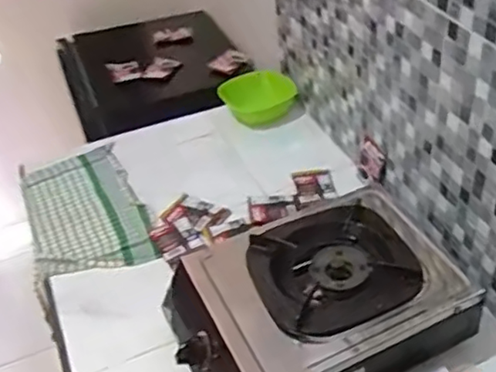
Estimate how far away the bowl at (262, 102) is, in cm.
133.4
